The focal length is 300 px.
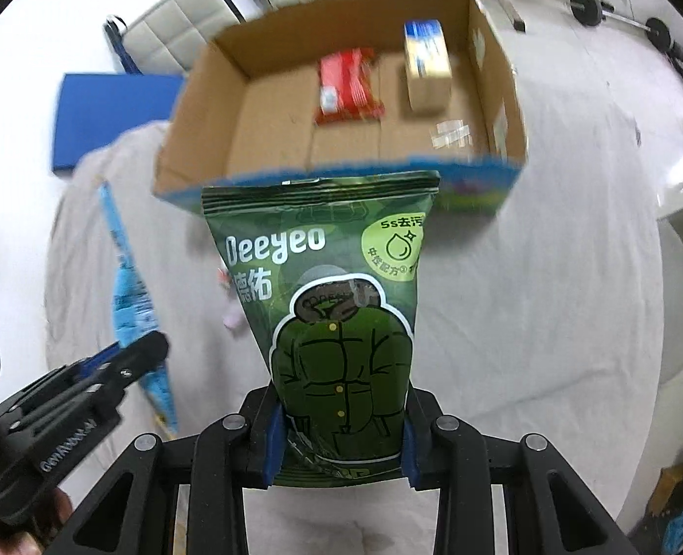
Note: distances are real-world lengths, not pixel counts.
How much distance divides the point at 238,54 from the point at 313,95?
0.477 ft

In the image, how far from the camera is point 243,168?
32.7 cm

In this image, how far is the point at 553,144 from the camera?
0.24 metres

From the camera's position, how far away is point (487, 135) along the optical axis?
0.829 ft

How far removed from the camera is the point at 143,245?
0.37 metres

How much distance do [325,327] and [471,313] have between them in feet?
0.67

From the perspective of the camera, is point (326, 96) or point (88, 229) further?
point (88, 229)

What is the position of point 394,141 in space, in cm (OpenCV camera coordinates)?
(5.3, -13.6, 27.9)

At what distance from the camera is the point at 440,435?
7.2cm

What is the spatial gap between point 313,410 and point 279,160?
29.1 centimetres

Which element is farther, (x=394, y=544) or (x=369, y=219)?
(x=394, y=544)

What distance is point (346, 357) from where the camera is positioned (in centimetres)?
7.9

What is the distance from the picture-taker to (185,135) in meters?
0.30

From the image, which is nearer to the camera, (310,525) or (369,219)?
(369,219)

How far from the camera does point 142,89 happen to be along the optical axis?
2.045ft

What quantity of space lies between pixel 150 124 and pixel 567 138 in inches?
24.74

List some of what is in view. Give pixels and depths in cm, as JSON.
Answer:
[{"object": "small blue-and-tan carton", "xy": [425, 65], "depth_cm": 21.6}, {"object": "green Deeyeo wipes pack", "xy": [332, 297], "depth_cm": 7.7}, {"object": "red packet", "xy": [346, 85], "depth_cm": 28.6}]

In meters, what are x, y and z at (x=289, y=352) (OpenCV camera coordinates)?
(-0.014, 0.020, 0.081)
